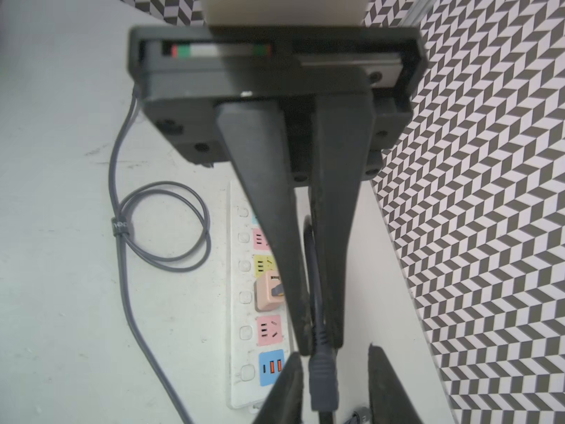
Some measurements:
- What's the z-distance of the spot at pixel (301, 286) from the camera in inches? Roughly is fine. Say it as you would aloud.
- Three inches.
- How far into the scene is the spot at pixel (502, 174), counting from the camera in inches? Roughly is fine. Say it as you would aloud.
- Sixteen inches.
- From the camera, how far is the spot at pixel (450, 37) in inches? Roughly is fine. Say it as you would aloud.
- Twenty inches.
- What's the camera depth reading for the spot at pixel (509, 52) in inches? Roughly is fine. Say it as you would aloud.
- Sixteen inches.
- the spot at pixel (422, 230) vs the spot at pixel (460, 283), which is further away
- The spot at pixel (422, 230).
